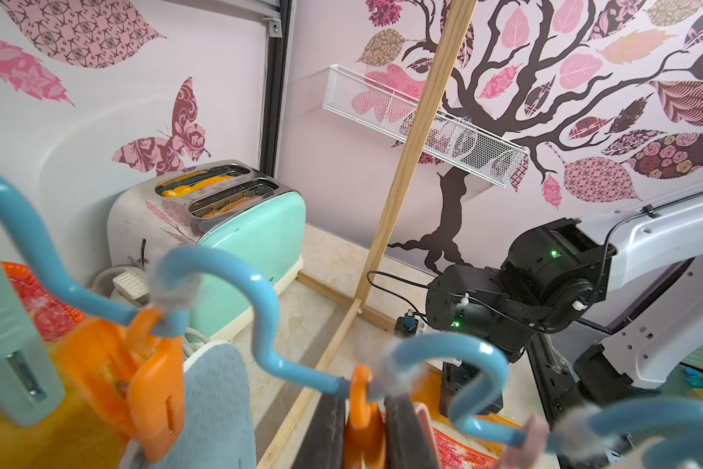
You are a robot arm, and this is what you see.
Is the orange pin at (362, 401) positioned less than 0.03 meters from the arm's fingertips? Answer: yes
